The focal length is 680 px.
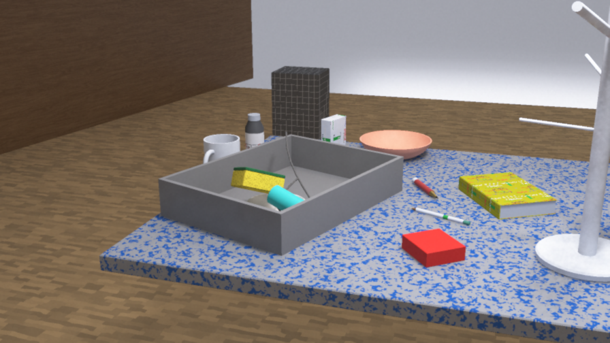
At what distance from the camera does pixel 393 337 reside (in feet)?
7.35

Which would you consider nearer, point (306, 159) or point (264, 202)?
point (264, 202)

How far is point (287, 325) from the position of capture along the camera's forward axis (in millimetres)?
2317

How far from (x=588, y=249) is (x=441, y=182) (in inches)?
17.23

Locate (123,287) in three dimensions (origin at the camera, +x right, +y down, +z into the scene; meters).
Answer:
(-0.686, 0.439, 2.584)

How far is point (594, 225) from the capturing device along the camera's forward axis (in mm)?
1081

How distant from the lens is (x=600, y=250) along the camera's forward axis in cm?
112.0

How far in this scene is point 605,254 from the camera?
43.41 inches

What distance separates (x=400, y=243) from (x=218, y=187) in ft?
1.40

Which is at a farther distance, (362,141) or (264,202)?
(362,141)

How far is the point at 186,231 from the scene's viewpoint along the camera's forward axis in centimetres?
124.1

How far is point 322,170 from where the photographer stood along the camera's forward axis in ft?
5.07

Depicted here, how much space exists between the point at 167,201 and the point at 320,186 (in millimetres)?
340

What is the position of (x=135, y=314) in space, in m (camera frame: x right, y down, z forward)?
(-0.593, 0.500, 2.396)

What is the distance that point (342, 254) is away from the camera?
1.14 metres

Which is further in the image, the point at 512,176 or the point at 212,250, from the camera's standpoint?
the point at 512,176

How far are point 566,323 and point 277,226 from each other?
46.1 cm
